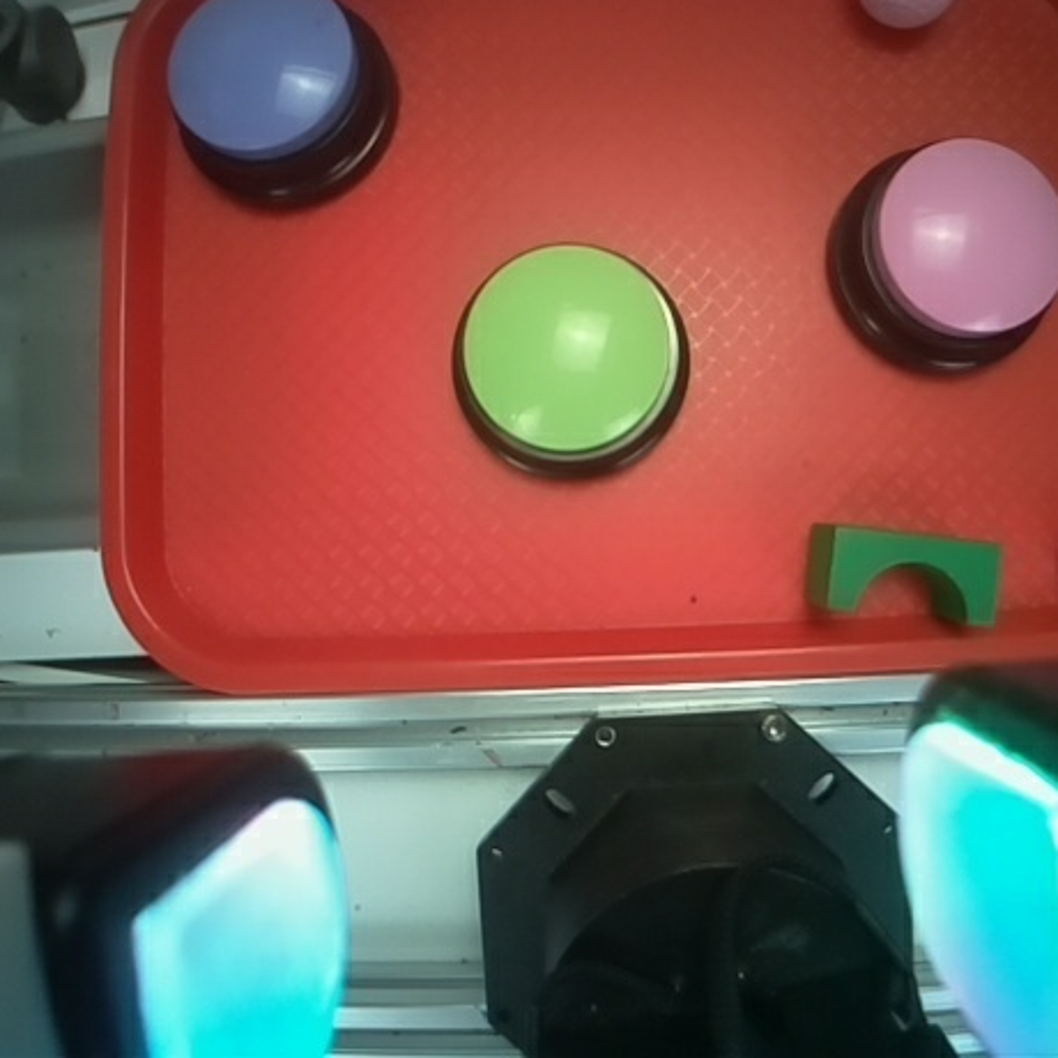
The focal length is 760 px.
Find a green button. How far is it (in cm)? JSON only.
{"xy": [569, 353], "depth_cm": 26.1}
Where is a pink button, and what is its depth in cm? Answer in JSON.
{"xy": [969, 240], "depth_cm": 26.5}
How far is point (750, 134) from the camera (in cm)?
30.4
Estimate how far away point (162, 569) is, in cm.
28.9
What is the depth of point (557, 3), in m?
0.307
